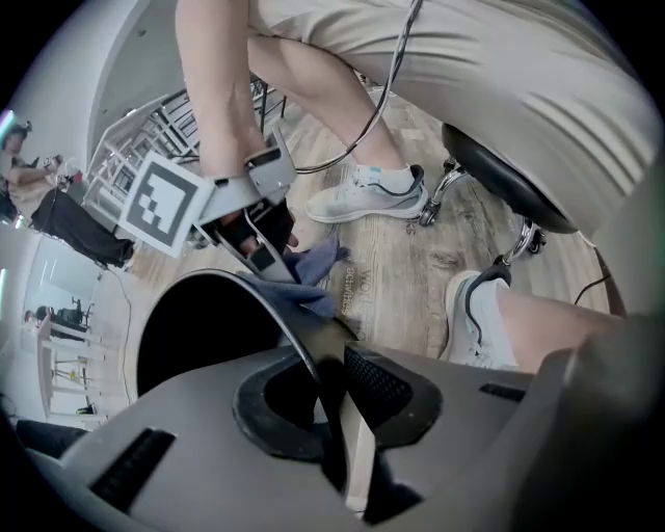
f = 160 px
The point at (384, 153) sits 0.262 metres from the camera.
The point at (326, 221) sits 0.402 metres from the camera.
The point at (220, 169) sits 0.105 metres from the camera.
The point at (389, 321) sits 0.285 metres from the camera.
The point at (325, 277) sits 0.350 metres from the camera.
